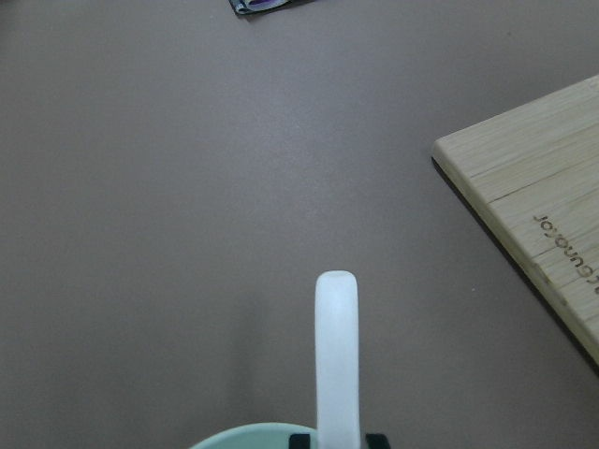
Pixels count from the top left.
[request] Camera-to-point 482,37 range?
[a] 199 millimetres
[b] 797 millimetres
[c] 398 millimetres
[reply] c
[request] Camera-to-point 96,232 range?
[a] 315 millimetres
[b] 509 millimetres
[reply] a
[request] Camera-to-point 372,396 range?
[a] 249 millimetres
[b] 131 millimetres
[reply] a
